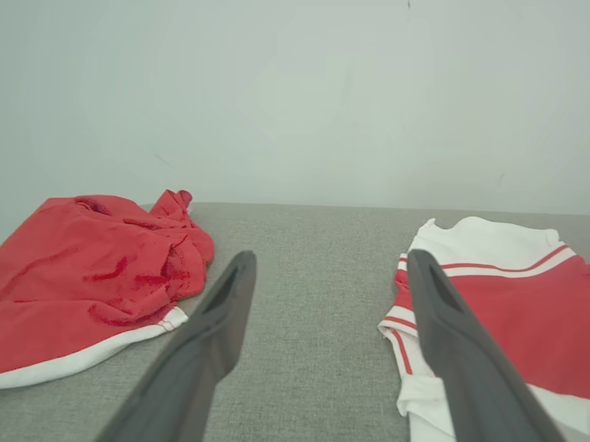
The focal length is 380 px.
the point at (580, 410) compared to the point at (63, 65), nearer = point at (580, 410)
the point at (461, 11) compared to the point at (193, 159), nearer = point at (461, 11)
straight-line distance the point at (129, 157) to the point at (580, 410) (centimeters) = 70
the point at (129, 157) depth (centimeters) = 68
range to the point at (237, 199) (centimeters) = 68
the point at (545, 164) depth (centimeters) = 59
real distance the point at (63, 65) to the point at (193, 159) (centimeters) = 24
